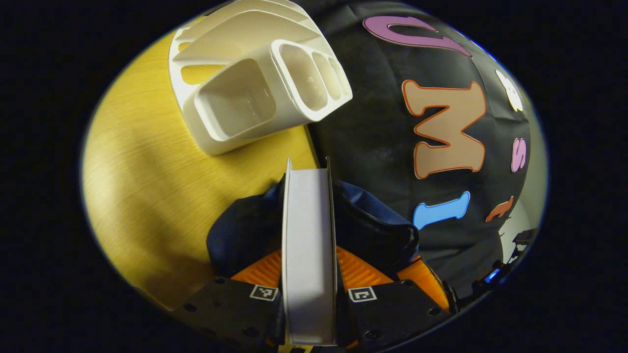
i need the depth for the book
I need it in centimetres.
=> 11.7
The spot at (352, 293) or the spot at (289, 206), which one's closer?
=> spot at (352, 293)
